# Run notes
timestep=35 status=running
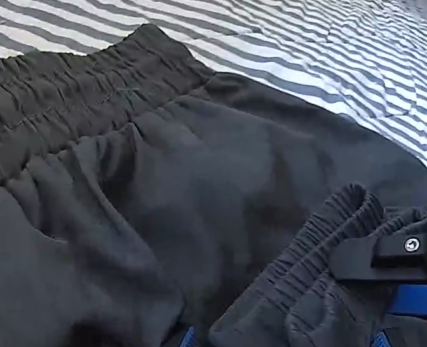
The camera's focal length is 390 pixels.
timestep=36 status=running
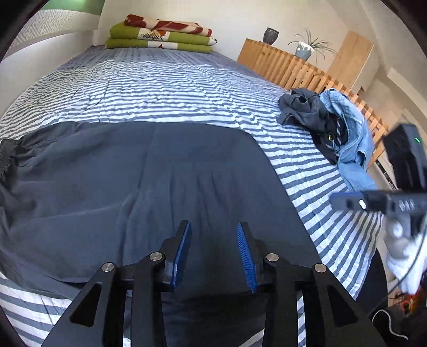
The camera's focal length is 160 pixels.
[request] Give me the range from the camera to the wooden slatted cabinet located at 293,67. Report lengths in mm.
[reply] I'd estimate 836 millimetres.
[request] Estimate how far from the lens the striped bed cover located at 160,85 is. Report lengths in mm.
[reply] Looks like 371 millimetres.
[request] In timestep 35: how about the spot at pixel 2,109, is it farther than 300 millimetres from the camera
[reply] no
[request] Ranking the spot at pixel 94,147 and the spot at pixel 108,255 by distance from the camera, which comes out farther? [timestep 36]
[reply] The spot at pixel 94,147 is further.
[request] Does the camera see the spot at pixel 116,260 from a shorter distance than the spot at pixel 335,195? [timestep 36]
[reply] yes
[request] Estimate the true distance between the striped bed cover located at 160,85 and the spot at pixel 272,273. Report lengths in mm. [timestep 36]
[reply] Looks like 457 millimetres.
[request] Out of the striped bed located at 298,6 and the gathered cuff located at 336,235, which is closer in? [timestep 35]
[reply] The gathered cuff is in front.
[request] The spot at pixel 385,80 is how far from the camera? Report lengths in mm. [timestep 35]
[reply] About 334 millimetres.
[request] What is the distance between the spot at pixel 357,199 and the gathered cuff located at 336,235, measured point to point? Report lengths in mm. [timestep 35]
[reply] Around 20 millimetres.
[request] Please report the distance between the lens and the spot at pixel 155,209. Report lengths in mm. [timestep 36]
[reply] That's 161 millimetres.
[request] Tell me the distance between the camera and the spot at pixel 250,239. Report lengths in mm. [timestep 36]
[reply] 92 millimetres, roughly.
